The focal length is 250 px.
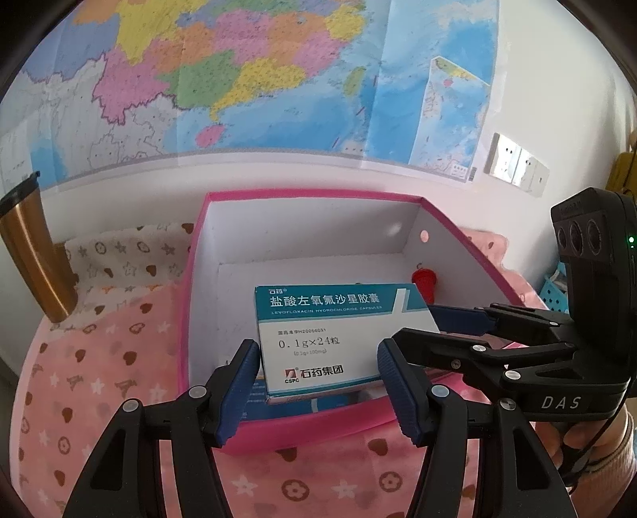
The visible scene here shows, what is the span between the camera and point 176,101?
19.6cm

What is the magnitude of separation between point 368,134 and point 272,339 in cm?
28.7

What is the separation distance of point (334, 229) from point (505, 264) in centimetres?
53.2

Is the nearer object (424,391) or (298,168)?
(424,391)

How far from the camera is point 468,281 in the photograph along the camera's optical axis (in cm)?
25.9

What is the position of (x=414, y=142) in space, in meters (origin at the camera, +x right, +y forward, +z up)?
(0.137, 0.295, 0.198)

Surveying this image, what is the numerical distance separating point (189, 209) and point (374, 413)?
1.048 ft

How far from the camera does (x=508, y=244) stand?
44.1cm

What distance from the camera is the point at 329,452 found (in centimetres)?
16.9

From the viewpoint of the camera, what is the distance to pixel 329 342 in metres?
0.126

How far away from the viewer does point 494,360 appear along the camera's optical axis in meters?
0.082

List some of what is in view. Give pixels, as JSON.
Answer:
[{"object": "blue basket", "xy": [553, 290]}, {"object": "pink patterned cloth", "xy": [100, 379]}, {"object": "copper tumbler", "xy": [28, 255]}, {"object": "open pink storage box", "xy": [199, 255]}]

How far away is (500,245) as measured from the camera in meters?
0.433

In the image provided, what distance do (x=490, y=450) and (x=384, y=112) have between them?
0.346m

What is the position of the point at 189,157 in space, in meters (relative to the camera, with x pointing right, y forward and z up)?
(-0.164, 0.250, 0.154)

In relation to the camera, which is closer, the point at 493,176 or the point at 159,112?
the point at 159,112

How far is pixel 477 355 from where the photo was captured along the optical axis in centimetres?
8.9

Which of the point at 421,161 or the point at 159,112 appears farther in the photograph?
the point at 421,161
